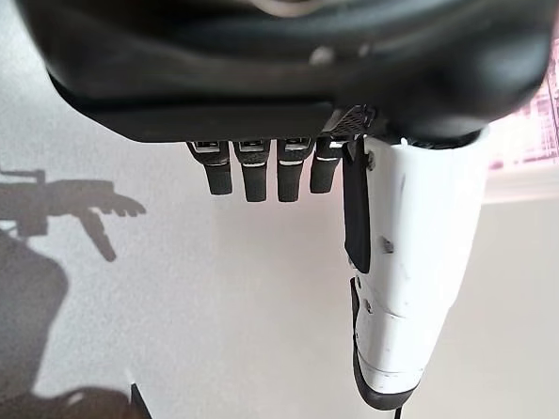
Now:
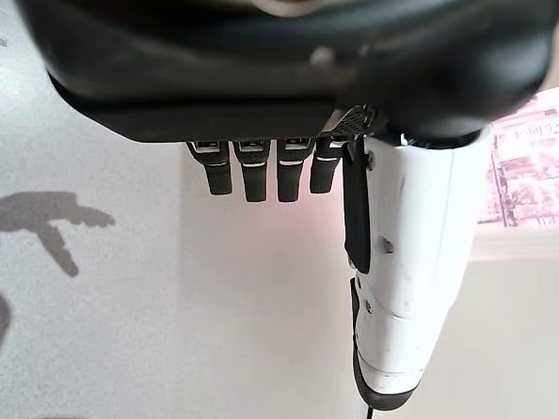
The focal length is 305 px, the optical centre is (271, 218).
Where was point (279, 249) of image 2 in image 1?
[312, 197]
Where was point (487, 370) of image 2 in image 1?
[530, 313]
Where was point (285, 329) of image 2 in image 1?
[321, 274]
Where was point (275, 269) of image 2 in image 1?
[308, 216]
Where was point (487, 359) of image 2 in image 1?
[531, 302]
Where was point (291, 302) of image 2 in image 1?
[325, 248]
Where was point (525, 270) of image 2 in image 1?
out of view
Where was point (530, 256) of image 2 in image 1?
out of view
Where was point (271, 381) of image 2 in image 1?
[309, 322]
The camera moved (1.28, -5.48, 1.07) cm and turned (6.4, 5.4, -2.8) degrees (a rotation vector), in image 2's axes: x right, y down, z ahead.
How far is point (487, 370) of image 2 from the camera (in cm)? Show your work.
Match in image 1: (530, 313)
Lens distortion: small
Corrected for the turn = (530, 313) rotated by (-6.4, -5.4, 2.8) degrees = (488, 355)
Parallax in y = 355 - 370 = -15 px
Pixels from centre = 355 - 218 = 137 px
Depth = (focal length * move down - pixels from centre * move ahead) / parallax = (305 * (-5.48) - 137 * 1.07) / (-15) = (-1671.4 - 146.59) / (-15) = -1817.99 / (-15) = 121.2 cm
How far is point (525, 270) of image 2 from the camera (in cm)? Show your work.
Match in image 1: out of view, so can't triangulate
Depth by eye ~ 139.6 cm
